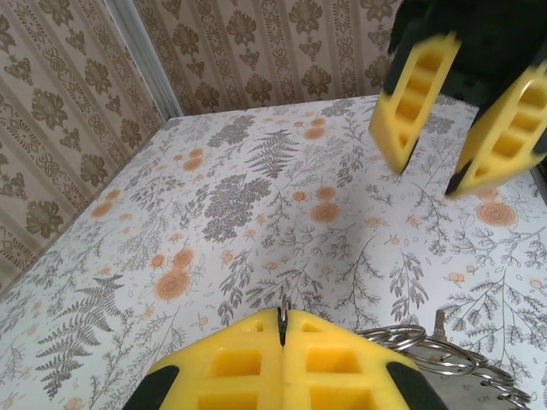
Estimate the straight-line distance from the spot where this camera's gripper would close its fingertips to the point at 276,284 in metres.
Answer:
0.296

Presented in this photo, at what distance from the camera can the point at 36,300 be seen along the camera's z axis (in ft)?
1.510

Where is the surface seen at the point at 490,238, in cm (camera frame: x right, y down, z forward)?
(23.4, 3.6, 36.2)

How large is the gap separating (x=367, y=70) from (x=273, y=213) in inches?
16.51

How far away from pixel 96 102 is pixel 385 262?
64.9 cm

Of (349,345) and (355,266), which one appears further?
(355,266)

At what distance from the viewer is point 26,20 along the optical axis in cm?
56.0

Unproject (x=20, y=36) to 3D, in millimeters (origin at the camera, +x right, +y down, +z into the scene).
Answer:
(-427, -282, 550)

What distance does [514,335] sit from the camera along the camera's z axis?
28.5 cm

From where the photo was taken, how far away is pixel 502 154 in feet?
0.514

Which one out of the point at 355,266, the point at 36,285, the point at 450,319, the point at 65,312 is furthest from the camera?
the point at 36,285

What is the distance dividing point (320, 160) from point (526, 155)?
1.335 ft

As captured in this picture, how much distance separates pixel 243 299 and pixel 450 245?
0.788 feet

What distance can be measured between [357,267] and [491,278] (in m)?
0.131

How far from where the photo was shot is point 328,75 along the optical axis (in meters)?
0.730

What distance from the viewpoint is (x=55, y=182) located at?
1.977 feet

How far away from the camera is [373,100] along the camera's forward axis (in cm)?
65.5

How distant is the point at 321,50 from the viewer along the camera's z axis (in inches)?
27.40

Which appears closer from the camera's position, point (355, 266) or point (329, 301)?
point (329, 301)

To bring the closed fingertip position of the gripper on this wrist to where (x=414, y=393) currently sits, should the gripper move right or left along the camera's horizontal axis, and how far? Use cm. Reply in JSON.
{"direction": "right", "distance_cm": 2.1}

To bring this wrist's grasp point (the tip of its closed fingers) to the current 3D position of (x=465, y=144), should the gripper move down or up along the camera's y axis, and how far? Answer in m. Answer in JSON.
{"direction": "up", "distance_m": 0.068}

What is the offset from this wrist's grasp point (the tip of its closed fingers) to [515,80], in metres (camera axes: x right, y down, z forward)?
(0.109, -0.092, 0.059)

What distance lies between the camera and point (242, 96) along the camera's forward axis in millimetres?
821

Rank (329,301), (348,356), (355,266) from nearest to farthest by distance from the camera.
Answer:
(348,356) < (329,301) < (355,266)

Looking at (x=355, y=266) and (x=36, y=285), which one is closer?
(x=355, y=266)

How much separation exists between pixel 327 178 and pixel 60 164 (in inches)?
19.36

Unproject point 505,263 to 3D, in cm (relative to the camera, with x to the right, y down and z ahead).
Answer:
(23.4, 5.9, 33.6)
